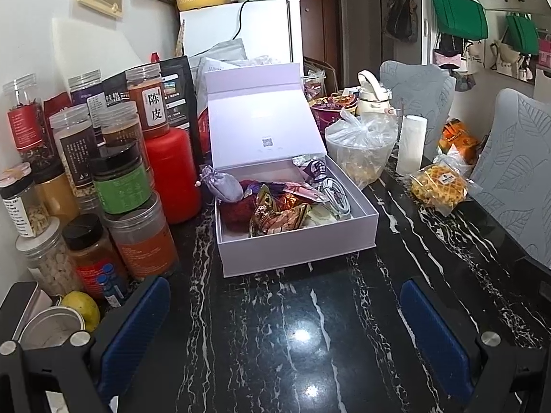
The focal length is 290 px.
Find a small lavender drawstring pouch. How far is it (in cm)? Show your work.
Pixel: (221, 184)
Endpoints: (204, 166), (238, 201)
Span in pixels = sqrt((238 - 204)^2 + (201 - 166)^2) = 49 px
Physical span: about 7.8 cm
Depth = focal length * physical span / span in pixels = 290 * 7.8 / 49 = 46.2 cm
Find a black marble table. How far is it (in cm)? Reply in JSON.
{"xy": [307, 347], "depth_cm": 28.2}
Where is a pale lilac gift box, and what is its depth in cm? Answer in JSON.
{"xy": [298, 247], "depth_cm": 38.1}
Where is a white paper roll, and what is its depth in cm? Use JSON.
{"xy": [410, 144], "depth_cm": 55.6}
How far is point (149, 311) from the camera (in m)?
0.093
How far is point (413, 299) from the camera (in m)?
0.098
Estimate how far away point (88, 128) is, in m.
0.319
